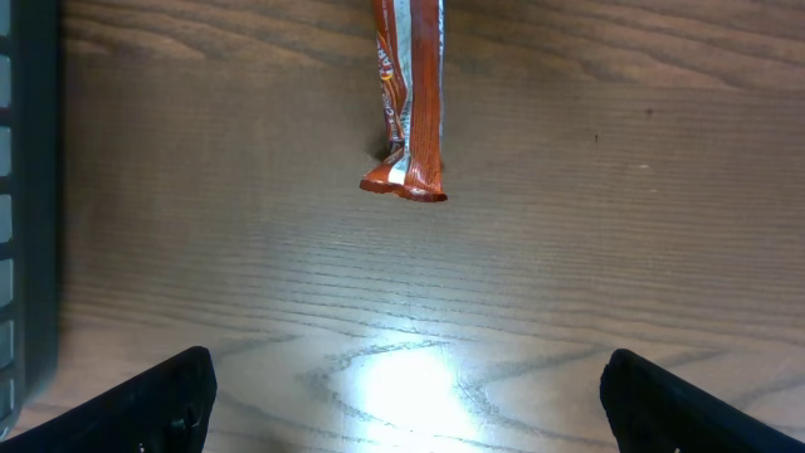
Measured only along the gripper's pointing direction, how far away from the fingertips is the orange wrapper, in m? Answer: 0.16
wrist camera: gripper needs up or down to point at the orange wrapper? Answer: up
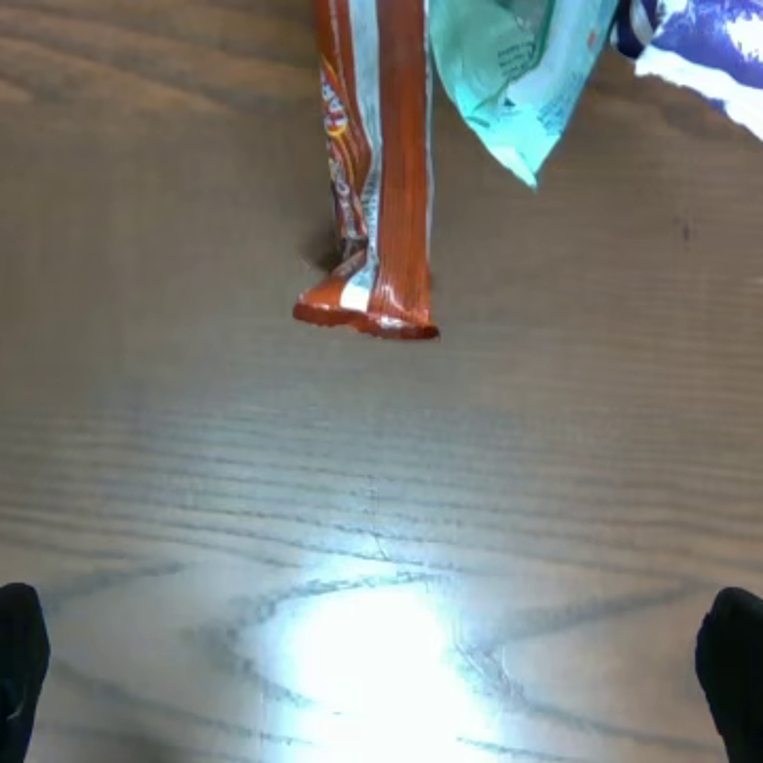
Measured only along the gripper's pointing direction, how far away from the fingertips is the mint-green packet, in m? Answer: 0.17
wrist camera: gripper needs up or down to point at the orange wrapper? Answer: up
